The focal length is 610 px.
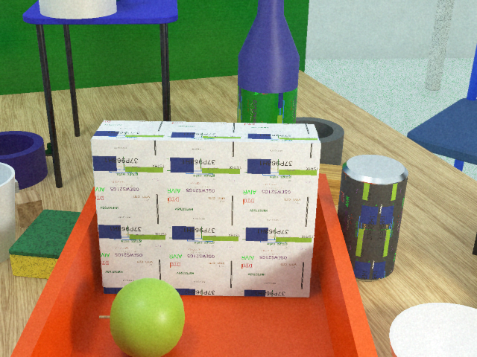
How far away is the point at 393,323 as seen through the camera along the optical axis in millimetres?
516

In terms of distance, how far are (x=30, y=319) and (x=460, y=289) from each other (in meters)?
0.43

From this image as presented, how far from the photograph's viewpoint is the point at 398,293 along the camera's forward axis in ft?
2.06

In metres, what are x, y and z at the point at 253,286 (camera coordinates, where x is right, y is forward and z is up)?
(0.014, 0.606, -0.108)

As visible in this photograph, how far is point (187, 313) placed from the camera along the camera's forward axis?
1.931 feet

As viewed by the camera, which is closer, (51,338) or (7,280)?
(51,338)

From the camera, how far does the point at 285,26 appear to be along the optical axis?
72.6 cm

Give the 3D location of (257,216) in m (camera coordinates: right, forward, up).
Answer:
(0.018, 0.575, -0.036)

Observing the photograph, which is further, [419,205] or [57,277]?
[419,205]

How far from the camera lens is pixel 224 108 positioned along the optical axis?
3.726ft

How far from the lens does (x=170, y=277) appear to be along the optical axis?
60.2 centimetres

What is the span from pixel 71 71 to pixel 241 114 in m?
0.33

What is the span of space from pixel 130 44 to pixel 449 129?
85.1 cm

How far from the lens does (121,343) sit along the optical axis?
1.652ft

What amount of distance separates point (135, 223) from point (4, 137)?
0.39 meters

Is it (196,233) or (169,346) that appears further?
(196,233)

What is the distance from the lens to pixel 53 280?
1.678ft
